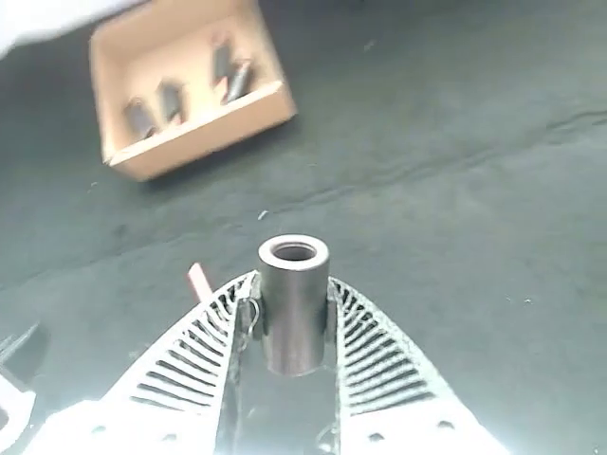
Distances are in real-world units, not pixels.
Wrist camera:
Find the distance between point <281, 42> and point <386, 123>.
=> ~14.0 centimetres
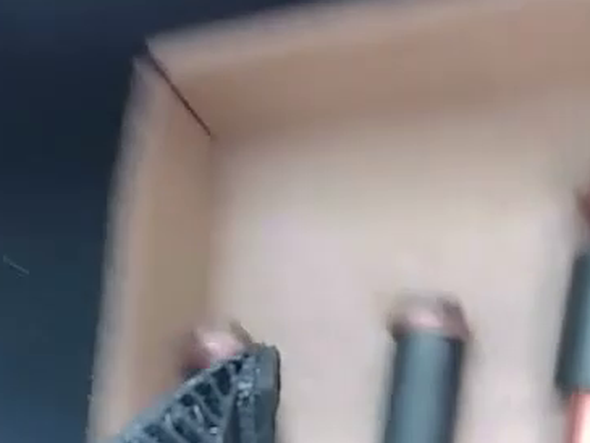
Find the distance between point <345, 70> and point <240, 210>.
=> ~5.3 centimetres
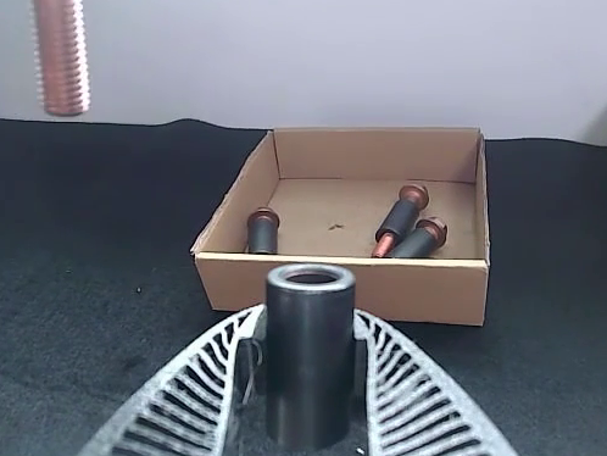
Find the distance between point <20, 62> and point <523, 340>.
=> ~54.1 centimetres
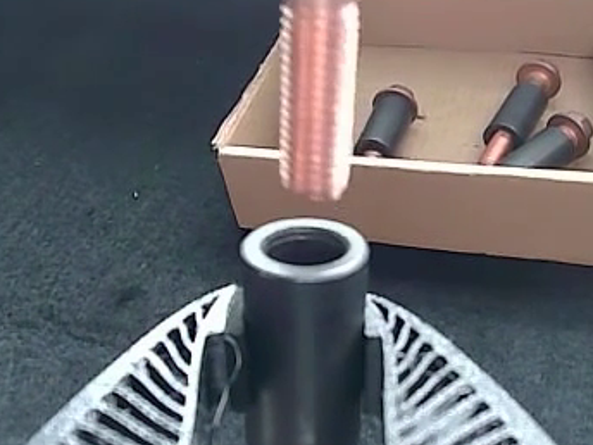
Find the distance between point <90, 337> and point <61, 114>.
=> ~15.8 centimetres
